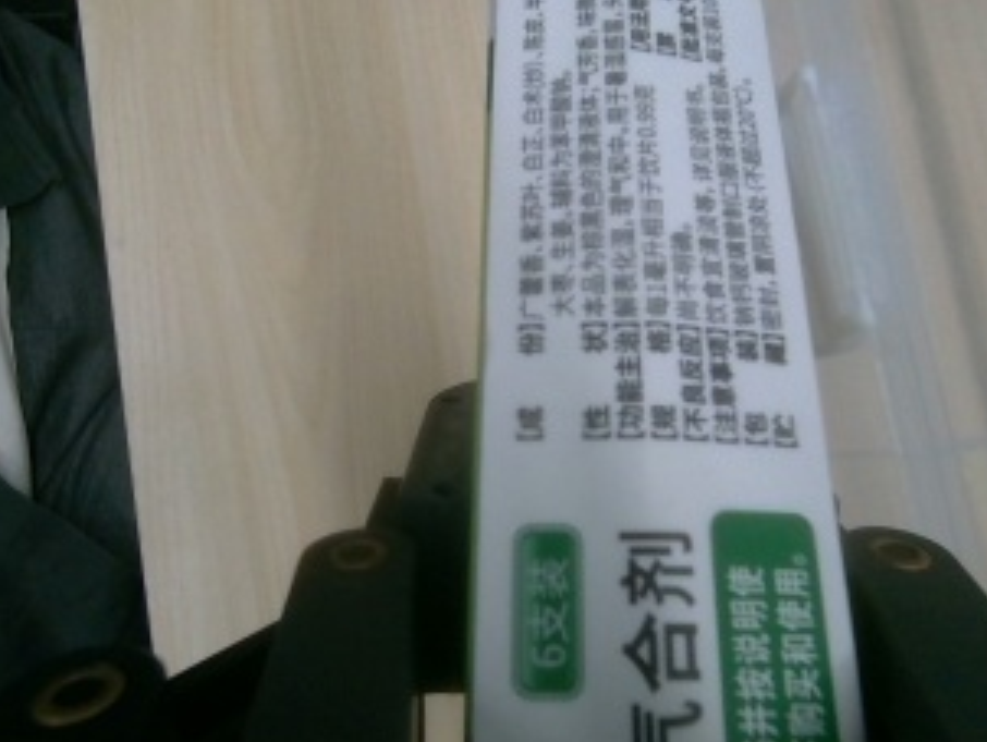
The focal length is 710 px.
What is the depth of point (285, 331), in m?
0.247
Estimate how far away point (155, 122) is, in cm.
25.1
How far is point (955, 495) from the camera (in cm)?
25.8
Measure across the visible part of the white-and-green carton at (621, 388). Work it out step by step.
True span ≈ 3.4 cm
Opposite edges: (482, 388), (815, 388)
Apparent span = 815 - 482 = 333 px
